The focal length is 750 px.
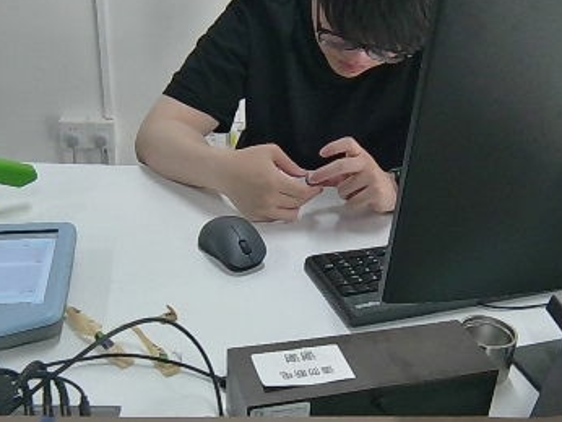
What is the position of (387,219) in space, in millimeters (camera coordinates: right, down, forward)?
(148, 13, 1045)

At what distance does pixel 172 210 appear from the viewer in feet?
3.412

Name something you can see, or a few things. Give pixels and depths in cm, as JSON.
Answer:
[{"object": "person", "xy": [311, 81], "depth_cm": 123.4}]

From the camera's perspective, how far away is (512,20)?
1.655 feet

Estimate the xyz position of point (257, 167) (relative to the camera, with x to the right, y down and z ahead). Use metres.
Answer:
(-0.031, -0.056, 0.987)

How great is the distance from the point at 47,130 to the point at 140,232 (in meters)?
1.563

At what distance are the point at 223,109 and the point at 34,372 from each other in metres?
0.726

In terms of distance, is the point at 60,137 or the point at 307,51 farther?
the point at 60,137

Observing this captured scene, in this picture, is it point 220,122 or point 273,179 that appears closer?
point 273,179

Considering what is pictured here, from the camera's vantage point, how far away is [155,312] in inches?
32.20

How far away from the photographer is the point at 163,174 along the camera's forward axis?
1.133 meters

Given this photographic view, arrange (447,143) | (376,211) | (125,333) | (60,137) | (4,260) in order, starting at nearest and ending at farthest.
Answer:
1. (447,143)
2. (125,333)
3. (4,260)
4. (376,211)
5. (60,137)

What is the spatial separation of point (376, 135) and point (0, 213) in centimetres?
58.9

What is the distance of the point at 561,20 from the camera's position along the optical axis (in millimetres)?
515

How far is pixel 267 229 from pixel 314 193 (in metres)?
0.079

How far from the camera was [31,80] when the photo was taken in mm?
2340

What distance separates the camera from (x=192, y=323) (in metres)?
0.803

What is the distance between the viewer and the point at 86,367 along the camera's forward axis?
0.726m
